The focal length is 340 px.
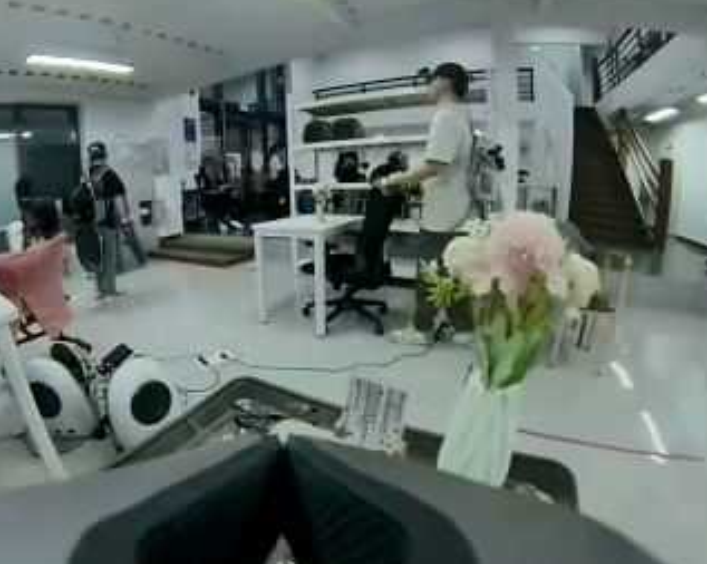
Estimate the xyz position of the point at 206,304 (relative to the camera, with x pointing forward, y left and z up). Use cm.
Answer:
(282.9, 131.2, -20.8)

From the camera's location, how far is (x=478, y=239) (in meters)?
0.310

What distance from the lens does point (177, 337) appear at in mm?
2162

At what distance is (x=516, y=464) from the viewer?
45.6 cm

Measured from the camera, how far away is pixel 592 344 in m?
2.169

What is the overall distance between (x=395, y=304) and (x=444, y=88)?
1.725 m

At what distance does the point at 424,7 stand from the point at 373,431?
3973 millimetres

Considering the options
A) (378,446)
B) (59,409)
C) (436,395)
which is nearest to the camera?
(378,446)

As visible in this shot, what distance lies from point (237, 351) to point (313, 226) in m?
0.967

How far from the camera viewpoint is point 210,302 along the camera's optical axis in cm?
286.4

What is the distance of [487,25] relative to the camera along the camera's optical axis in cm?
277.2

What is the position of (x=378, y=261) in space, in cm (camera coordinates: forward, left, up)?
(224.9, -16.4, 13.1)

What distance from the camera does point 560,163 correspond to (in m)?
4.517

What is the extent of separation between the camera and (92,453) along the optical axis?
3.689 ft

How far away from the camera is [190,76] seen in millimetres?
4090

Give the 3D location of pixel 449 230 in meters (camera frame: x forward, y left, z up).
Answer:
(1.916, -0.546, 0.286)

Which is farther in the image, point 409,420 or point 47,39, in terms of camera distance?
point 47,39

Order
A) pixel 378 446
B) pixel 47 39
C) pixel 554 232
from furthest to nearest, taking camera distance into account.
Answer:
pixel 47 39
pixel 378 446
pixel 554 232

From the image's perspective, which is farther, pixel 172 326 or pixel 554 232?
pixel 172 326

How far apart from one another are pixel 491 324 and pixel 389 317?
2.349 meters

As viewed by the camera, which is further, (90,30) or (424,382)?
(90,30)

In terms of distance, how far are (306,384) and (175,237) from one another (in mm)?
4590

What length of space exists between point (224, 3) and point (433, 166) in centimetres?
268.9
